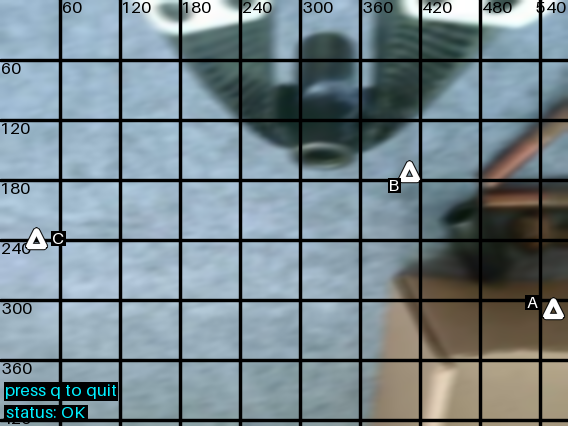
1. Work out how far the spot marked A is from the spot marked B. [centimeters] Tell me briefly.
8.1 centimeters or so.
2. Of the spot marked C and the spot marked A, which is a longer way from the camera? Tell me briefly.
It's the spot marked C.
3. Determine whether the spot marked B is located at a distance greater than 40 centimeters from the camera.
no
